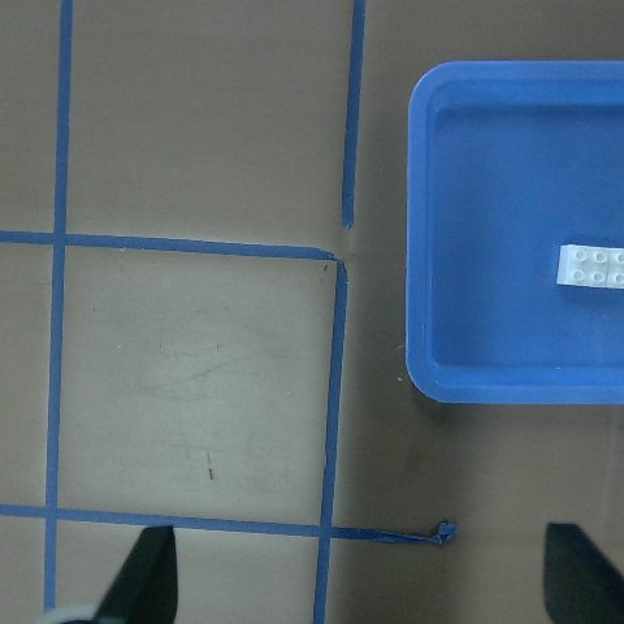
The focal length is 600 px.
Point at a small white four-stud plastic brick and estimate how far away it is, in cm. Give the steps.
Location: (594, 267)
Edges: (602, 286), (605, 247)
Apparent span = √((605 − 602)² + (286 − 247)²) = 39 px
Physical span ≈ 3.1 cm
Depth = focal length × physical span / apparent span = 600 × 3.1 / 39 = 47.7 cm
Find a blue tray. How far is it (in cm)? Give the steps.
Location: (537, 156)
Edges: (568, 63), (568, 402)
Apparent span = 402 − 63 = 339 px
Physical span ≈ 26.3 cm
Depth = focal length × physical span / apparent span = 600 × 26.3 / 339 = 46.5 cm
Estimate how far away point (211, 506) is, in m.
0.526
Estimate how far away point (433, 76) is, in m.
0.460
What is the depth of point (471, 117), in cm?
49.1
